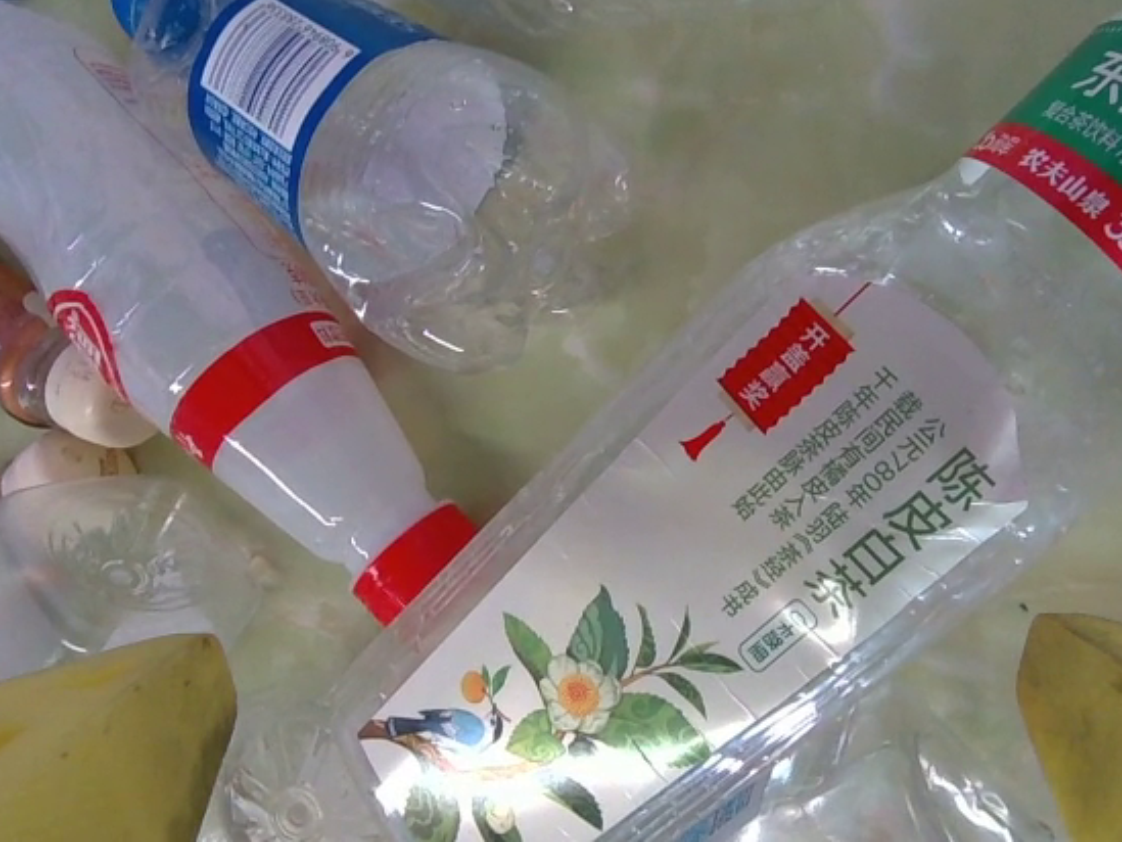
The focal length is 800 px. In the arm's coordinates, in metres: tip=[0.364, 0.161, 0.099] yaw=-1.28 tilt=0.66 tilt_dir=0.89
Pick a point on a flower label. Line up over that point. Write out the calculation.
Flower label: at (740, 546)
Going straight down, the gripper lands at: (695, 616)
Error right in the picture: about 0.007 m
Error up in the picture: about 0.010 m
Picture right, in the arm's axes = (cos(yaw), sin(yaw)) = (cos(-1.28), sin(-1.28)) = (0.287, -0.958)
Picture up, in the arm's axes = (-sin(yaw), cos(yaw)) = (0.958, 0.287)
Move = error right * picture right + error up * picture up = 0.007 * (0.287, -0.958) + 0.010 * (0.958, 0.287) = (0.012, -0.004) m
Goal = tip + move = (0.364, 0.161) + (0.012, -0.004) = (0.376, 0.157) m
Distance to move = sqrt(0.012^2 + (-0.004)^2) = 0.013 m
Lined up before the move (within 0.02 m)? 0.013 < 0.02, so yes
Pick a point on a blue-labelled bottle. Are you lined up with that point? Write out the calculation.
Blue-labelled bottle: at (450, 193)
Going straight down, the gripper lands at: (695, 616)
Error right in the picture: about -0.047 m
Error up in the picture: about 0.073 m
Picture right, in the arm's axes = (cos(yaw), sin(yaw)) = (cos(-1.28), sin(-1.28)) = (0.287, -0.958)
Picture up, in the arm's axes = (-sin(yaw), cos(yaw)) = (0.958, 0.287)
Move = error right * picture right + error up * picture up = -0.047 * (0.287, -0.958) + 0.073 * (0.958, 0.287) = (0.056, 0.066) m
Goal = tip + move = (0.364, 0.161) + (0.056, 0.066) = (0.420, 0.227) m
Distance to move = sqrt(0.056^2 + 0.066^2) = 0.087 m
Lined up (within 0.02 m)? 0.087 >= 0.02, so no
